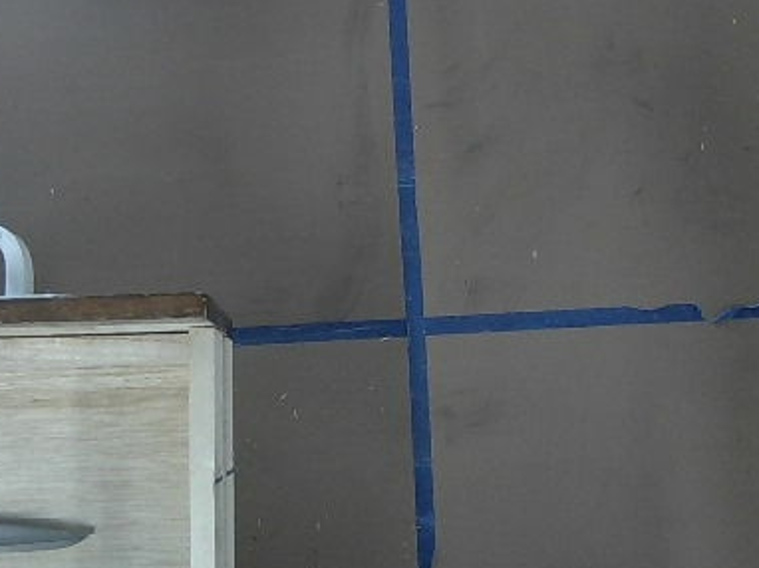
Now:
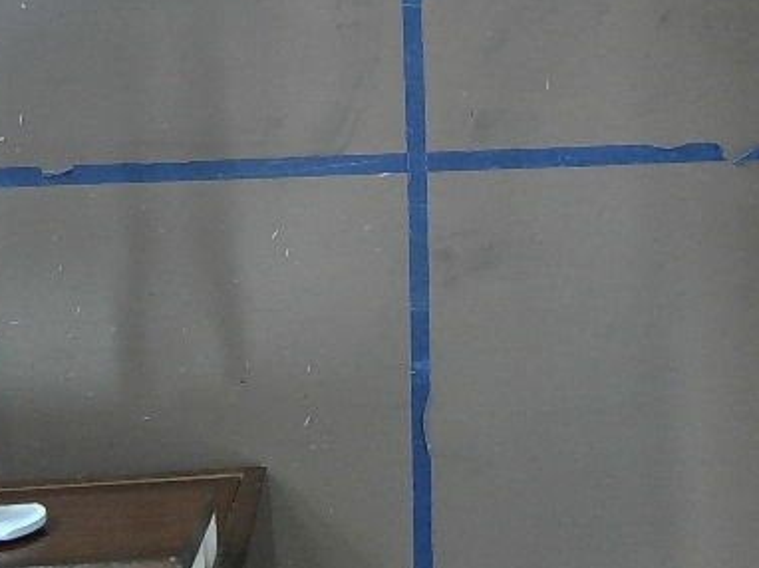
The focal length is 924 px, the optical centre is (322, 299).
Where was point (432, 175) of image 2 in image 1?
[430, 338]
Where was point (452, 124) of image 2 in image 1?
[447, 291]
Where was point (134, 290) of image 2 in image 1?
hidden
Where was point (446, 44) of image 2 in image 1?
[439, 219]
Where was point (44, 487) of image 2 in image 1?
out of view
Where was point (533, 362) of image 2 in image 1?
[534, 515]
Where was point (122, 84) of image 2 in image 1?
[141, 260]
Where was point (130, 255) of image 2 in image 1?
hidden
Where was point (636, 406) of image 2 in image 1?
[636, 556]
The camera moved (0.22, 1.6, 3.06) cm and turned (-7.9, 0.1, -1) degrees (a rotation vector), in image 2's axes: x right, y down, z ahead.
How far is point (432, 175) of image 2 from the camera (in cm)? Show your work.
Same point in image 1: (430, 338)
Lens distortion: small
Without the rotation = (430, 338) rotated by (7.9, -0.1, 1) degrees = (429, 212)
Parallax in y = 212 - 175 = 37 px
Pixels from centre = 212 - 299 = -87 px
Depth = (focal length * move down - pixels from centre * move ahead) / parallax = (924 * 1.6 - (-87) * 3.06) / 37 = (1478.4 - (-266.22)) / 37 = 1744.62 / 37 = 47.2 cm
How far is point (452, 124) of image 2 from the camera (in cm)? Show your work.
Same point in image 1: (447, 291)
Lens distortion: small
Without the rotation = (447, 291) rotated by (7.9, -0.1, 1) degrees = (448, 165)
Parallax in y = 165 - 124 = 41 px
Pixels from centre = 165 - 299 = -134 px
Depth = (focal length * move down - pixels from centre * move ahead) / parallax = (924 * 1.6 - (-134) * 3.06) / 41 = (1478.4 - (-410.04)) / 41 = 1888.44 / 41 = 46.1 cm
